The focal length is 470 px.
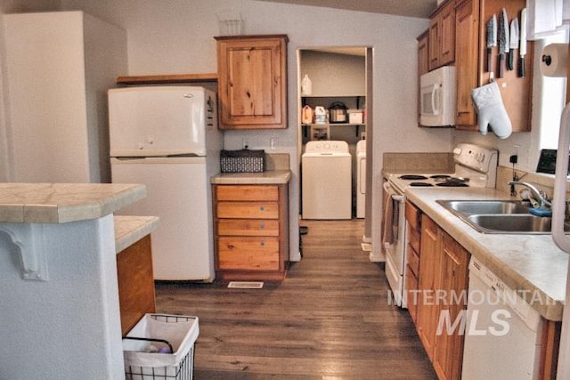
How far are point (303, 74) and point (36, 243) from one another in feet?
18.6

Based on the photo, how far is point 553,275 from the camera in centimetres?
132

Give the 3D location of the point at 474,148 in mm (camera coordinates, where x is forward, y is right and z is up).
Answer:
(3285, 1336, 296)

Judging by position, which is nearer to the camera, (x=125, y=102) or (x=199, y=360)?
(x=199, y=360)

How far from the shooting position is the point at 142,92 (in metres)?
3.61

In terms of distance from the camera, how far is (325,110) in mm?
6730

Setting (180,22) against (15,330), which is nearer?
(15,330)

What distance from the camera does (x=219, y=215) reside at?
3.83 m

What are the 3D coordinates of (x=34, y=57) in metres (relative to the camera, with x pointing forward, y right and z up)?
(3.57, -1.92, 1.02)

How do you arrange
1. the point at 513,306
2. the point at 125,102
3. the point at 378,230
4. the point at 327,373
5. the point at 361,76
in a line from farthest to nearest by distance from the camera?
the point at 361,76
the point at 378,230
the point at 125,102
the point at 327,373
the point at 513,306

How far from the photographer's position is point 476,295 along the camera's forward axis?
5.49ft

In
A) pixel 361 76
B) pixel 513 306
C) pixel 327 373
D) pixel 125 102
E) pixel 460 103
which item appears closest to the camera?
pixel 513 306

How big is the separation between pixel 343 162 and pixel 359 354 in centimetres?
369

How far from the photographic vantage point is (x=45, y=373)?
1473 mm

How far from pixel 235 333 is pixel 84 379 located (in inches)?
60.4

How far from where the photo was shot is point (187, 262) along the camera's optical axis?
3748mm

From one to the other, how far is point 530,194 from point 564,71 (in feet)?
3.00

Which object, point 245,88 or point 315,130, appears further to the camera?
point 315,130

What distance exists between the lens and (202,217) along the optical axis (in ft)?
12.1

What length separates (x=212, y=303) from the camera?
343cm

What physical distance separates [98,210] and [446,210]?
162cm

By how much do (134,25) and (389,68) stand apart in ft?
7.63

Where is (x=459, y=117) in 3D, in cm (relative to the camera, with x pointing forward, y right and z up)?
(301, 112, 47)
